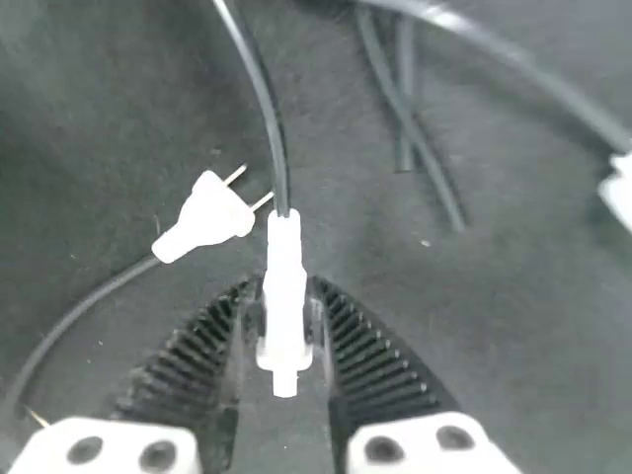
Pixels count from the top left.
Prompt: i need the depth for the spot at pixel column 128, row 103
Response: Roughly 14.5 cm.

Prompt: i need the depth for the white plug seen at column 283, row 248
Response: Roughly 12.4 cm.

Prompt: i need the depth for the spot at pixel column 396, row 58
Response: Roughly 13.7 cm.

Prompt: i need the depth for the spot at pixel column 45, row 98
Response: Roughly 14.5 cm.

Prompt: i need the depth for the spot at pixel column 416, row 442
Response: Roughly 7.6 cm.

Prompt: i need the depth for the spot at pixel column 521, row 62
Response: Roughly 13.7 cm.

